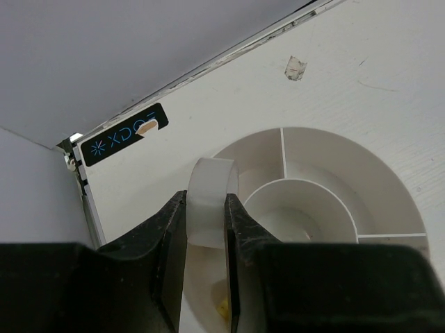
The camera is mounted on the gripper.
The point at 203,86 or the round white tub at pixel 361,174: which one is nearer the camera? round white tub at pixel 361,174
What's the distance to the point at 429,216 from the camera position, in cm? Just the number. 23.3
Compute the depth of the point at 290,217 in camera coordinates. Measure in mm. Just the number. 226
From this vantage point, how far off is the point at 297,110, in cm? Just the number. 28.7
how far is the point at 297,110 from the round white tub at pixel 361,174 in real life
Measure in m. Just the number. 0.125
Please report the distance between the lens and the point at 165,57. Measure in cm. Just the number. 31.6
